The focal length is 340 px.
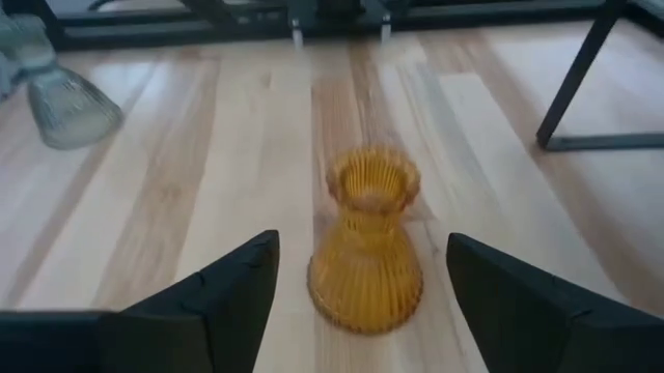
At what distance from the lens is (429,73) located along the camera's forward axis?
352 millimetres

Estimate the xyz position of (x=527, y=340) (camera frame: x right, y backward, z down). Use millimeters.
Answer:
(39, -68, 31)

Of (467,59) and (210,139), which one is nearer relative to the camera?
(210,139)

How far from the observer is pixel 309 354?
176mm

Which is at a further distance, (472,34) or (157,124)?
(472,34)

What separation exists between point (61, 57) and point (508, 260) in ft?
1.748

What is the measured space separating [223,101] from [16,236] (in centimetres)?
19.4

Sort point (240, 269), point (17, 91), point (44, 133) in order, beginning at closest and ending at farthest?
point (240, 269)
point (44, 133)
point (17, 91)

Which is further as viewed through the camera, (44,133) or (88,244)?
(44,133)

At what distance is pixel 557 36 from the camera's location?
0.391 metres

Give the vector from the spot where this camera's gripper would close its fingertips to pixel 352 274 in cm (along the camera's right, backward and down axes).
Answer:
(-0.1, -6.1, 2.4)

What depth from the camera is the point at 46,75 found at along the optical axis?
273 millimetres

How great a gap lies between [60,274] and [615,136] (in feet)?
1.383

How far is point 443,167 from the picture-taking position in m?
0.262

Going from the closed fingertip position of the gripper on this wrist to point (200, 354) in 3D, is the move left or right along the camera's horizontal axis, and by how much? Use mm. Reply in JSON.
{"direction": "left", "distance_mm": 33}

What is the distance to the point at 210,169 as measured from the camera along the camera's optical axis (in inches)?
10.71

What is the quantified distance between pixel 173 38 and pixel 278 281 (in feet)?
1.176

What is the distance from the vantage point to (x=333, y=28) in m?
0.399

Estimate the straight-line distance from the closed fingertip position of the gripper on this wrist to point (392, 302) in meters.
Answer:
0.083

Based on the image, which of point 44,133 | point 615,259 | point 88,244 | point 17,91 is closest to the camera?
point 615,259

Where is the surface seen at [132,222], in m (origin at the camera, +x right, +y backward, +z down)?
(-0.142, -0.240, 0.024)

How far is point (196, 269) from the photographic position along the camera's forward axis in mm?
212

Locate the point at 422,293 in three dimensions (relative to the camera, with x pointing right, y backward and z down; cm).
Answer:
(5.2, -19.6, 6.1)

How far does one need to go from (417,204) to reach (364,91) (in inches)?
5.77

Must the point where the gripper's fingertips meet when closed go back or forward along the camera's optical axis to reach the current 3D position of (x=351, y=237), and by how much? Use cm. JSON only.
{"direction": "forward", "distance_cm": 5.1}

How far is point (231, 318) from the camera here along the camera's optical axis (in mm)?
69

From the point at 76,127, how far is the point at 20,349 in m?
0.329
